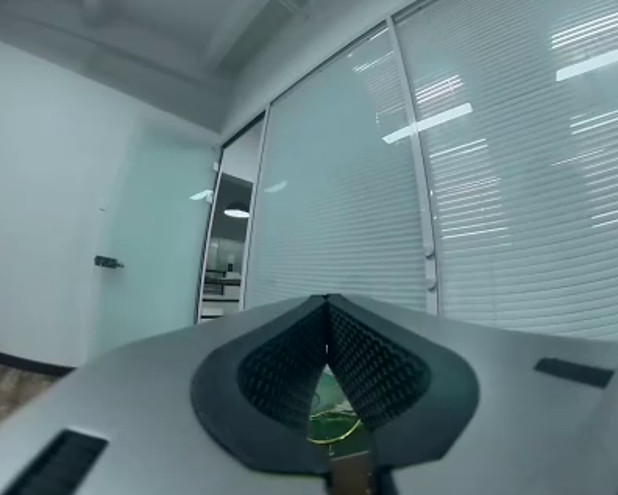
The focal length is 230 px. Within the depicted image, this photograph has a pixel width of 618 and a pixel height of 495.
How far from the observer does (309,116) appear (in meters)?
1.205

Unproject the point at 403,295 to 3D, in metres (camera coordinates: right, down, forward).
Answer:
(0.300, 0.166, 0.748)

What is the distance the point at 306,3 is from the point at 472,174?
229.8 cm

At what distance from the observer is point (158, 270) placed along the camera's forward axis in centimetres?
194.6

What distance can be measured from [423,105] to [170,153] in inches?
86.28

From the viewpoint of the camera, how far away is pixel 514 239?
20.47 inches

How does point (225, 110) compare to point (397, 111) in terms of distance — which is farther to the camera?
point (225, 110)

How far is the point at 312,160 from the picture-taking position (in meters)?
1.141

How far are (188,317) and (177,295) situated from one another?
0.231m

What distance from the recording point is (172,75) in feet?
6.265

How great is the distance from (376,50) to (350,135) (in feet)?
1.626

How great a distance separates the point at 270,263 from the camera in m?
1.298

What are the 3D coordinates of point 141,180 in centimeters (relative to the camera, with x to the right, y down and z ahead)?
(-149.5, -51.0, 180.2)

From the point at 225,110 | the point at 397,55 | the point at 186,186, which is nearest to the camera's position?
the point at 397,55

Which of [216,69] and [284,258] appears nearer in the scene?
[284,258]

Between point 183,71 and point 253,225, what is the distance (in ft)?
6.989

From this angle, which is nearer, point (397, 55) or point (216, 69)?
point (397, 55)

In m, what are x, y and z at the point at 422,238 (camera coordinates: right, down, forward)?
(0.359, -0.018, 0.712)

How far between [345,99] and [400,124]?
0.396 metres

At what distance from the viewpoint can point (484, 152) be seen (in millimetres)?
568

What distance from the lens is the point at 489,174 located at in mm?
563

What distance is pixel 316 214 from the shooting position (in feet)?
3.553

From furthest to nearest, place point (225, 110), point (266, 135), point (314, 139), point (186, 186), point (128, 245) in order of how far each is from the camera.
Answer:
1. point (225, 110)
2. point (186, 186)
3. point (128, 245)
4. point (266, 135)
5. point (314, 139)
